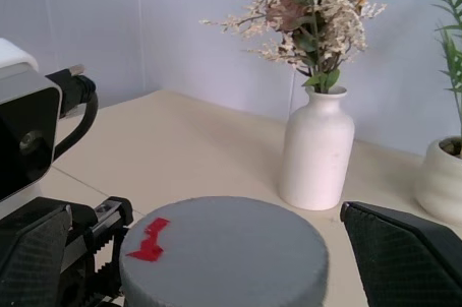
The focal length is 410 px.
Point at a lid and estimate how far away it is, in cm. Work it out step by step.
Pixel: (225, 254)
Edge pixels: (121, 270), (327, 270)
Apparent span = 327 - 121 = 206 px
Actual span ≈ 4.3 cm
Distance = focal length × actual span / apparent span = 410 × 4.3 / 206 = 8.6 cm
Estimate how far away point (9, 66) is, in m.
0.13
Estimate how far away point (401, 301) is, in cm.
7.7
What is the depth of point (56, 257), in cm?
9.0
